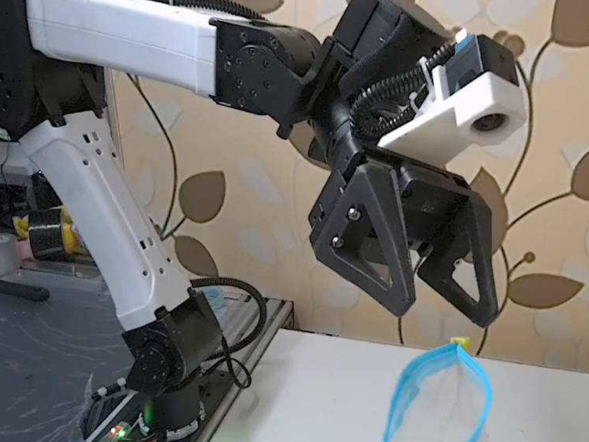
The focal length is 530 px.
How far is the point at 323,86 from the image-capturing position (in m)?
0.401

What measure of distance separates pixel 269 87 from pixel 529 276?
0.545 meters

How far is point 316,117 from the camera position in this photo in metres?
0.413

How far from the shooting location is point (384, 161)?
1.082ft

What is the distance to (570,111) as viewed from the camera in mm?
679

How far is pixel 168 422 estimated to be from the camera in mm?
593

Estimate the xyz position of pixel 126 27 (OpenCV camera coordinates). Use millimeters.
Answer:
(-122, -135, 445)

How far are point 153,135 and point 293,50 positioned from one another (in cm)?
53.9

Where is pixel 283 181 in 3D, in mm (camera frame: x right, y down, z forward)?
(-9, -54, 845)

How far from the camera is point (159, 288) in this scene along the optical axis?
0.538 m

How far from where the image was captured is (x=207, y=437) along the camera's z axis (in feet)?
2.012

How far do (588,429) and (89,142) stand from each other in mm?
637

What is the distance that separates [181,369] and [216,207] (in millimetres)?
390

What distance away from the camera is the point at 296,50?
408mm

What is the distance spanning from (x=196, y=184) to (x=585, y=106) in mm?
594

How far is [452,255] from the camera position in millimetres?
351

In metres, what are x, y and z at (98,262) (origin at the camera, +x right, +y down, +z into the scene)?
(-0.181, 0.040, 0.539)
